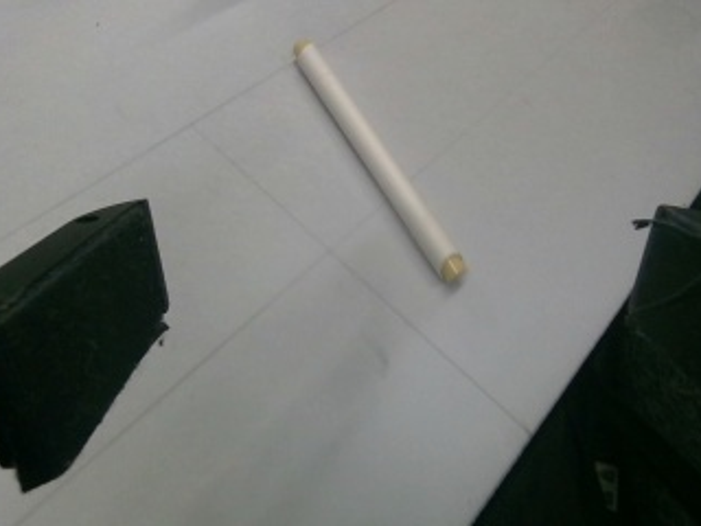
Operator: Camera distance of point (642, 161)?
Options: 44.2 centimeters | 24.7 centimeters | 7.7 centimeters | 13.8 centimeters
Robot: 24.7 centimeters
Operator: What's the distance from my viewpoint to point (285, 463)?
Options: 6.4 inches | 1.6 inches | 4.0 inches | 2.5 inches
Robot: 6.4 inches
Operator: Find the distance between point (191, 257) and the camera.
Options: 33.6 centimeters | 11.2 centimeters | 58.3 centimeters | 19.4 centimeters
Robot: 19.4 centimeters
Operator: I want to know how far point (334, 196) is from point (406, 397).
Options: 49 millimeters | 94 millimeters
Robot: 94 millimeters
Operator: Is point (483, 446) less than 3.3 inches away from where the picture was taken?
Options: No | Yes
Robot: No
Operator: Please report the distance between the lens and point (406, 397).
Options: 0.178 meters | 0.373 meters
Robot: 0.178 meters
